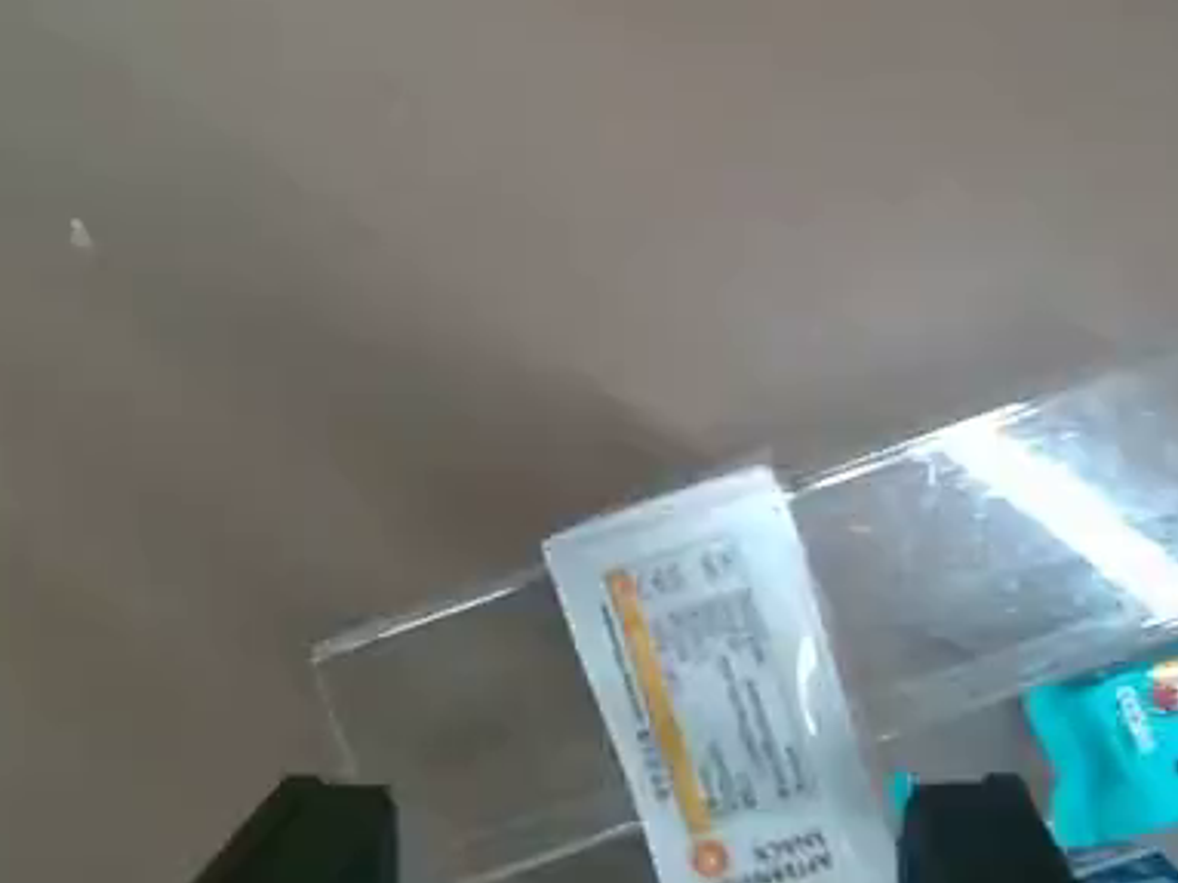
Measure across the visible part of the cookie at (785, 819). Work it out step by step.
True size ≈ 3.4 cm
Opposite edges: (654, 864), (875, 789)
Size in the image = sqrt((875 - 654)^2 + (864 - 789)^2) = 233 px
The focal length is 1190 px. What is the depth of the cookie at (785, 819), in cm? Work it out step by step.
Depth = focal length * true size / size in the image = 1190 * 3.4 / 233 = 17.4 cm
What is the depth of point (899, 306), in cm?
47.9
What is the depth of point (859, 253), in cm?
47.9
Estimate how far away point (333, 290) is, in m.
0.48
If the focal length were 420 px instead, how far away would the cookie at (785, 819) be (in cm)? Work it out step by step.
Depth = focal length * true size / size in the image = 420 * 3.4 / 233 = 6.1 cm
